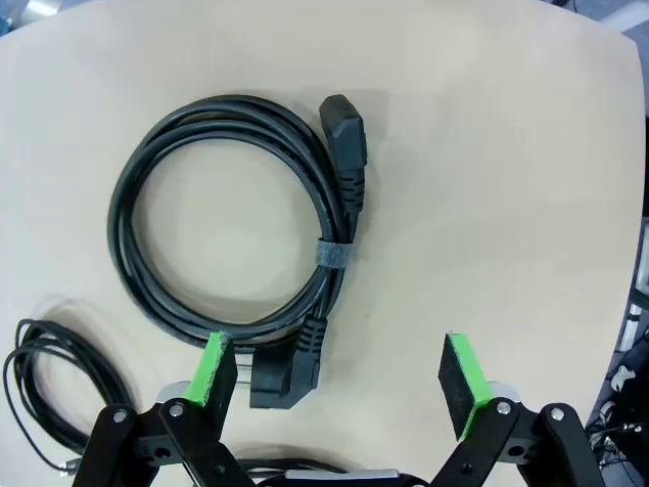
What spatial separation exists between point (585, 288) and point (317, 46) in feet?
0.723

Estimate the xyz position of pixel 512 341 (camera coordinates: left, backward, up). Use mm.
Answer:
(-118, -207, -60)

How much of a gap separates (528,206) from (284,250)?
0.474ft

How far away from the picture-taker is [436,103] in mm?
189

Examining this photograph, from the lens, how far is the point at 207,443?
8.8 cm

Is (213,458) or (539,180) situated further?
(539,180)

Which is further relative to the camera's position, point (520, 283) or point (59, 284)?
point (59, 284)

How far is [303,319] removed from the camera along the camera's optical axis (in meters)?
0.210

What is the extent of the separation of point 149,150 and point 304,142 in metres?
0.091

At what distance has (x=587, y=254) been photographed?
0.193m

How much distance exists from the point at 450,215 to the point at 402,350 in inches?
3.32

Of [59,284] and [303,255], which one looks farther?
[59,284]

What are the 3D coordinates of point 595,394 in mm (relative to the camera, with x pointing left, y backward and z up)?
(-201, -207, -110)

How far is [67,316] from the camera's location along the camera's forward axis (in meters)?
0.235

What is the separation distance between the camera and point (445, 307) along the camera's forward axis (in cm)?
20.7

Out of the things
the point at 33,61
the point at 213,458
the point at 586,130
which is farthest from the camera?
the point at 33,61

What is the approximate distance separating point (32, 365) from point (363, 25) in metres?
0.376

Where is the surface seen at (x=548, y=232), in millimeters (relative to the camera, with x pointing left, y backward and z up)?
(-133, -194, 7)

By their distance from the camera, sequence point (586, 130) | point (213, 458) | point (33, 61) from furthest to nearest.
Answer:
point (33, 61) → point (586, 130) → point (213, 458)

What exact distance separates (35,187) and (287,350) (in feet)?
0.743

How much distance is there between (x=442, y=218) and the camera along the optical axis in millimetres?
199

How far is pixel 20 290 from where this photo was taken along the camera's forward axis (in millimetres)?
238

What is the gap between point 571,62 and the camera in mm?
175
